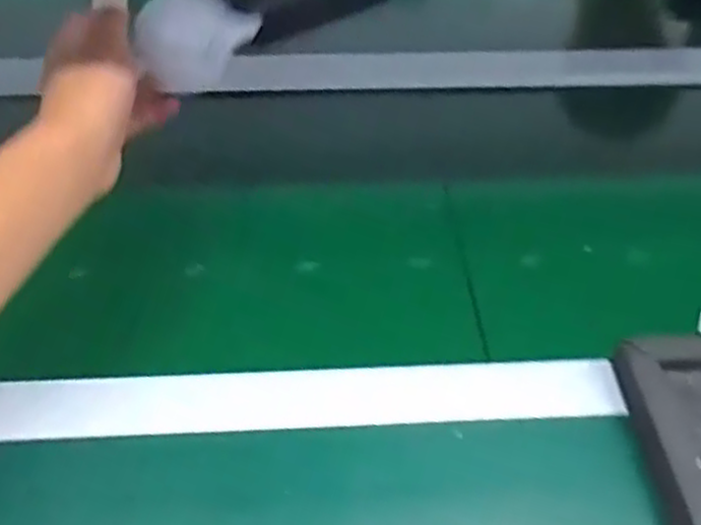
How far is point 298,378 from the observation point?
1.557 ft

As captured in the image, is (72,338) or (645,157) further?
(645,157)

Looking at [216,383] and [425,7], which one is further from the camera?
[425,7]

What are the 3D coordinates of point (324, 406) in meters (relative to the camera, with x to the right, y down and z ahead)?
(-0.015, 0.085, 0.463)

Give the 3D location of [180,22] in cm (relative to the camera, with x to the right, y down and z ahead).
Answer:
(-11.0, -15.5, 51.2)

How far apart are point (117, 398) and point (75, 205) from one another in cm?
11.7

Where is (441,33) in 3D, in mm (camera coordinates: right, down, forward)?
(163, -413, 1450)

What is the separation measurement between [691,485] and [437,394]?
143 mm

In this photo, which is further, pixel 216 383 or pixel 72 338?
pixel 72 338

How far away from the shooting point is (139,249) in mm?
554

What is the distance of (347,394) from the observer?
47.0 cm

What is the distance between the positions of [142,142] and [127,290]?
137mm

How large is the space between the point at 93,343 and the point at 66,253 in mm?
66

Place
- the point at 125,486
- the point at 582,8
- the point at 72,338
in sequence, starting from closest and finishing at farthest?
1. the point at 125,486
2. the point at 72,338
3. the point at 582,8

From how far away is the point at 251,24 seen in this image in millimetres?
538

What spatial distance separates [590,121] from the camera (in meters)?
1.315

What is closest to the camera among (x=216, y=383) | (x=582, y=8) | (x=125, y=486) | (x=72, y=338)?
(x=125, y=486)

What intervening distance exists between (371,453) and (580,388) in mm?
138

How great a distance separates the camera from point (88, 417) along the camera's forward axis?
0.455m

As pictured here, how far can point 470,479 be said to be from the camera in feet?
1.449

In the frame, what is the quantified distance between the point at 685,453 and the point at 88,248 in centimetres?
39.0

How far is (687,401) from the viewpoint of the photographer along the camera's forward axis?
46.7 centimetres

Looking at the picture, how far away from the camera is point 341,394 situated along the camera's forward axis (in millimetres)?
470
